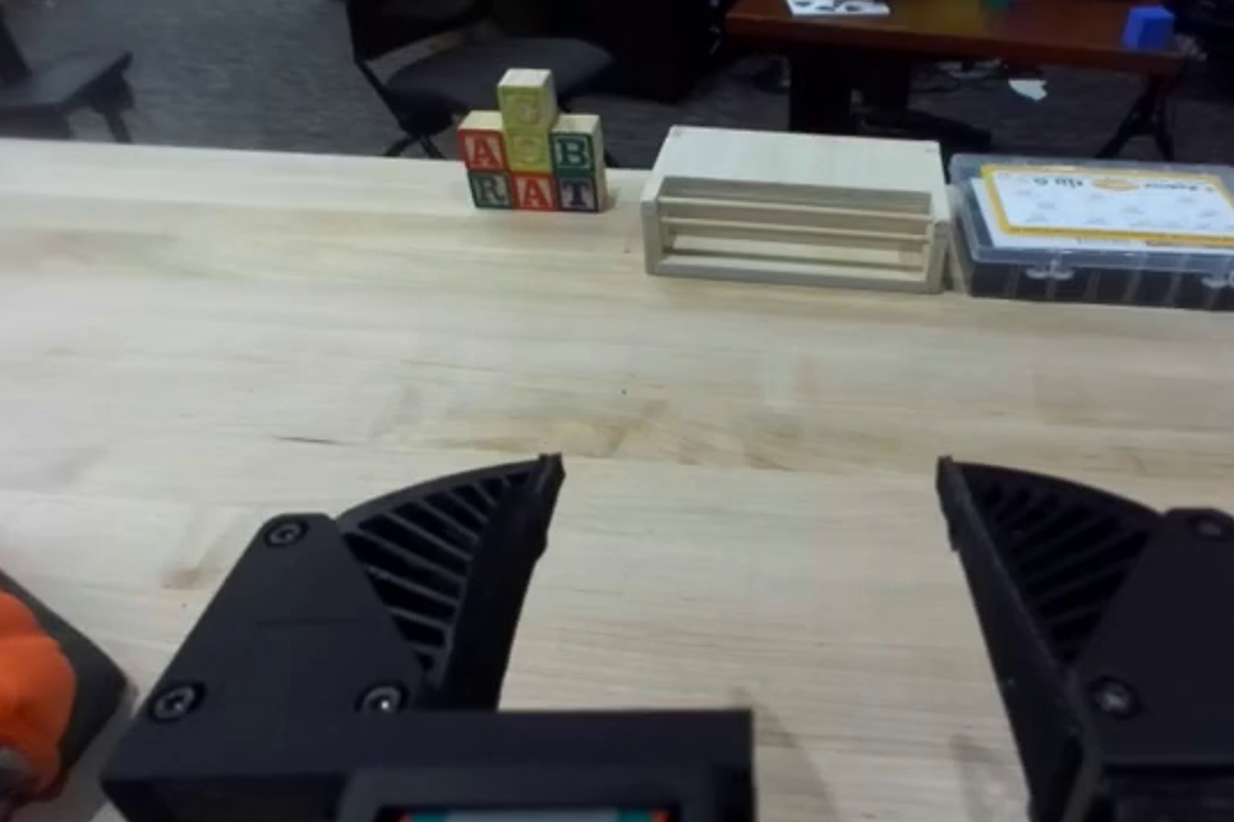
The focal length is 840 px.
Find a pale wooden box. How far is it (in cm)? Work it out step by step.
Pixel: (806, 210)
Edge pixels: (643, 199), (948, 218)
Size in the image = sqrt((948 - 643)^2 + (218 - 199)^2) = 306 px
True size: about 18.2 cm
Depth = focal length * true size / size in the image = 840 * 18.2 / 306 = 50.0 cm
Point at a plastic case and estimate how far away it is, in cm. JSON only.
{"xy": [1184, 279], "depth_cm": 50.2}
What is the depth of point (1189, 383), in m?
0.462
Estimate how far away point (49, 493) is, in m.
0.387
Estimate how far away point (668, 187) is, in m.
0.535
